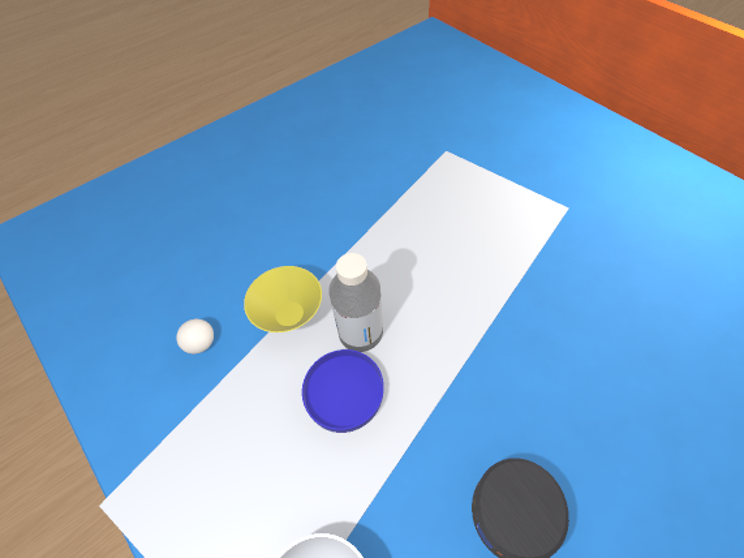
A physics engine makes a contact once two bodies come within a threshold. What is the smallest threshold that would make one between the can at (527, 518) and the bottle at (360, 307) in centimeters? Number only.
18.1
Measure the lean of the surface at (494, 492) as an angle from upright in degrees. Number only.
90
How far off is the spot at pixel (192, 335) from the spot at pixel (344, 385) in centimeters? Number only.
18.0
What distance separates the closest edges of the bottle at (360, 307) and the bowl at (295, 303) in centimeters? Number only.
2.0
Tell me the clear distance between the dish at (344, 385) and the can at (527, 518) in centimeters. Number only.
12.3
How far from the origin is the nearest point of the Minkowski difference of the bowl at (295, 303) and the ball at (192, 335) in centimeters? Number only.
4.7
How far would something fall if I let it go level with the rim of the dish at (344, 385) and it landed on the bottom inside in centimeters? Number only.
1.3
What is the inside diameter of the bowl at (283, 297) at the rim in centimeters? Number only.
8.7
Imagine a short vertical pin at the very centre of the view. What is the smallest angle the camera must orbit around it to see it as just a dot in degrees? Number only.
33
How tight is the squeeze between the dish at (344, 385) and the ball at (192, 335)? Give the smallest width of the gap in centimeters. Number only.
12.1
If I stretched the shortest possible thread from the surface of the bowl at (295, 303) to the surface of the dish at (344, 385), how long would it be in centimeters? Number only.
4.2
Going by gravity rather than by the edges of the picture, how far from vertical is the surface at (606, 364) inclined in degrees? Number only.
90
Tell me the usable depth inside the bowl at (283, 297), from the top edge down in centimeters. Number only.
3.8
